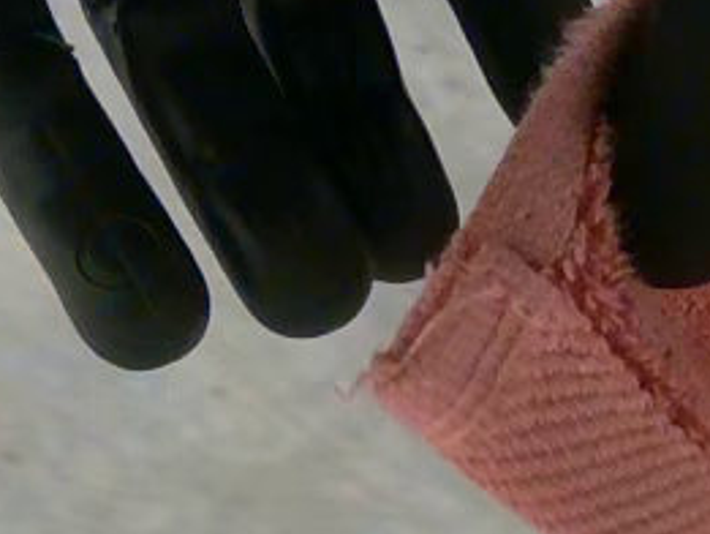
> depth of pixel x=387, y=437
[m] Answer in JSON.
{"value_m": 0.652}
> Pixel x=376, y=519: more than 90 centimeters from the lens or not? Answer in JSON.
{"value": false}
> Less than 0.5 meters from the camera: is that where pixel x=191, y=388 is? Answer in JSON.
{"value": false}
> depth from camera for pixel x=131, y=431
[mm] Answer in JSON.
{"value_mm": 634}
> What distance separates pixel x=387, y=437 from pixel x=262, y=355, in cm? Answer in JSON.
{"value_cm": 9.1}
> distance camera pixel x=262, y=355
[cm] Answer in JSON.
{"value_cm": 65.1}
